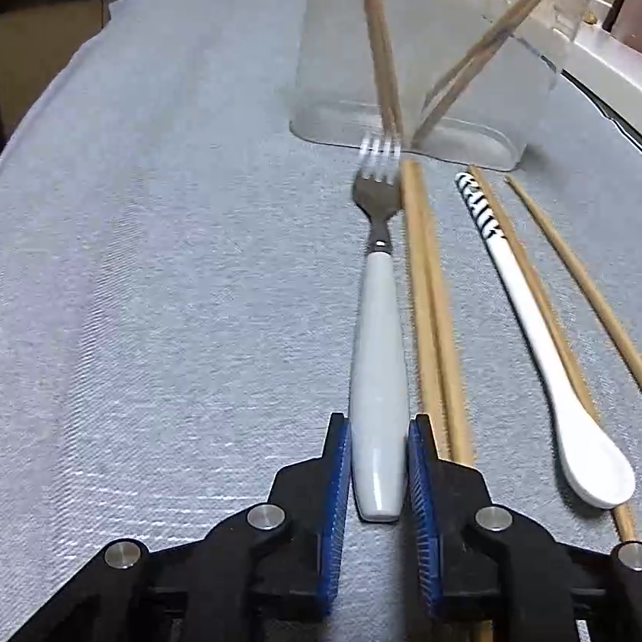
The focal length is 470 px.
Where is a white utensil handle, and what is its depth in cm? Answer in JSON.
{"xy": [378, 362], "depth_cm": 14.6}
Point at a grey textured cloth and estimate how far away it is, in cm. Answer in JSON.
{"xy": [133, 339], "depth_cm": 13.7}
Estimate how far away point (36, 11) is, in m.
0.460
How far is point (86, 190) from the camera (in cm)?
17.7
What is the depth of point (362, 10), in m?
0.196
